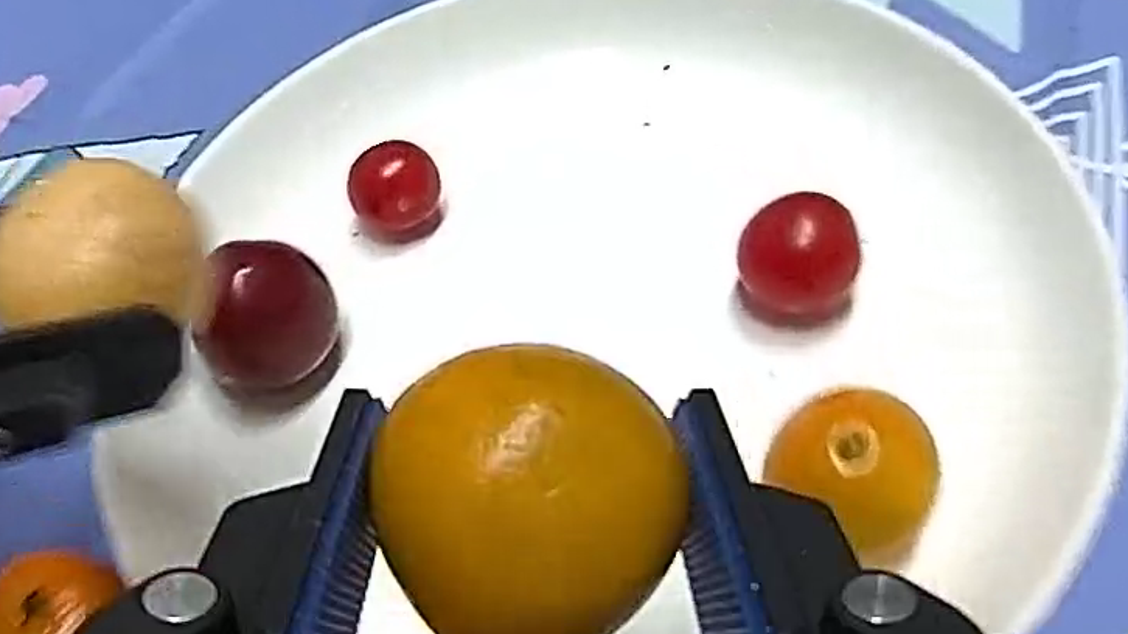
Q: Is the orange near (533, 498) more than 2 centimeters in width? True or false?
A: True.
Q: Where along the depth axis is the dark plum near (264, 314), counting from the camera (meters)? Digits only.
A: 0.228
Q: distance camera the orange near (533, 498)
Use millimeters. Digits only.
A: 97
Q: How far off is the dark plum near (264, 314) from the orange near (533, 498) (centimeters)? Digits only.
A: 14.6
